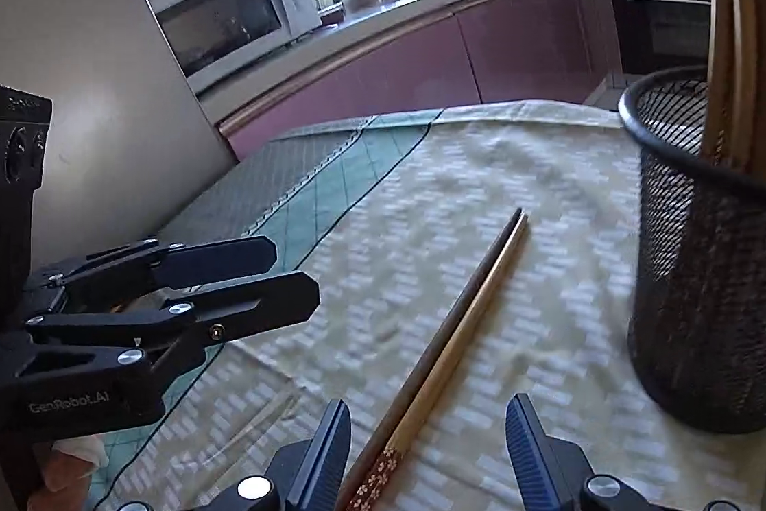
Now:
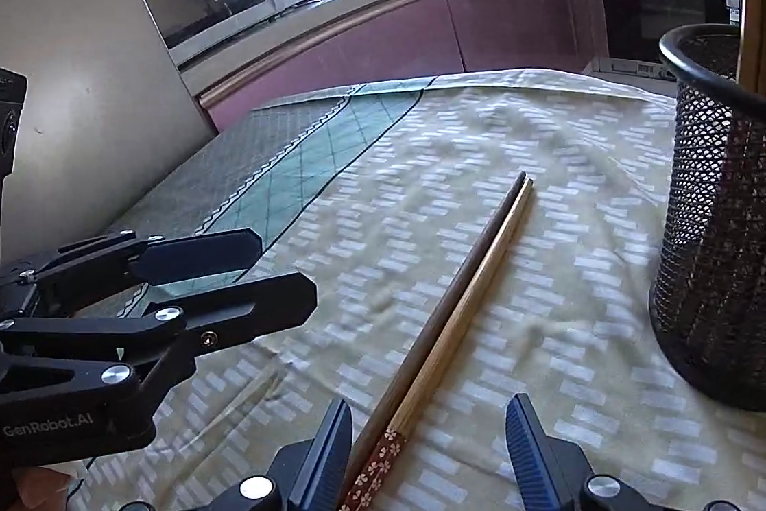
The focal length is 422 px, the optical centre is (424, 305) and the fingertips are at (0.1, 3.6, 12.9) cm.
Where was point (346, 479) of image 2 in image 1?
[347, 486]
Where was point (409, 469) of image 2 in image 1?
[404, 482]
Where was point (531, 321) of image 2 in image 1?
[518, 350]
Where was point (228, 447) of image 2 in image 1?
[247, 461]
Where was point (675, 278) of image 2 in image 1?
[646, 313]
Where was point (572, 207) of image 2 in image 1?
[563, 241]
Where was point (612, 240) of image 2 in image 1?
[598, 272]
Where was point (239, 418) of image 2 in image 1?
[258, 435]
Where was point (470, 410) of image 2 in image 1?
[460, 431]
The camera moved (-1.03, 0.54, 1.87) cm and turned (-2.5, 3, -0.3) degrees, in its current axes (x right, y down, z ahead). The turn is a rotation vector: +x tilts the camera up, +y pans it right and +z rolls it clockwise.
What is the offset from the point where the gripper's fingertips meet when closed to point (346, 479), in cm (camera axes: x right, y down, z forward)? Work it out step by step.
Same point in image 1: (347, 486)
Lens distortion: significant, but it mostly cancels in the depth
With the camera's turn undone = (347, 486) rotated by (2.5, -3, 0.3) degrees = (325, 466)
Parallax in x = 325 − 346 = -21 px
Pixels from centre = 325 − 424 = -99 px
Depth = (focal length × move right − pixels from centre × move ahead) / parallax = (422 × (-1.03) − (-99) × 1.87) / (-21) = (-434.66 − (-185.13)) / (-21) = -249.53 / (-21) = 11.9 cm
Right of the camera ≈ -2.4 cm
Down from the camera ≈ 5.3 cm
From the fingertips = (right, down, depth) − fingertips = (-2.4, 5.3, 11.9) − (0.1, 3.6, 12.9) = (-2.5, 1.7, -1.0) cm
Between the fingers? maybe
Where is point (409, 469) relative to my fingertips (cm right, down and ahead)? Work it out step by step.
Same point in image 1: (404, 482)
Lens distortion: small
With the camera's turn undone = (404, 482) rotated by (2.5, -3, 0.3) degrees = (381, 461)
Parallax in x = 381 − 409 = -28 px
Pixels from centre = 381 − 424 = -43 px
Depth = (focal length × move right − pixels from centre × move ahead) / parallax = (422 × (-1.03) − (-43) × 1.87) / (-28) = (-434.66 − (-80.41)) / (-28) = -354.25 / (-28) = 12.7 cm
Right of the camera ≈ -0.5 cm
Down from the camera ≈ 5.2 cm
From the fingertips = (right, down, depth) − fingertips = (-0.5, 5.2, 12.7) − (0.1, 3.6, 12.9) = (-0.6, 1.6, -0.2) cm
Between the fingers? maybe
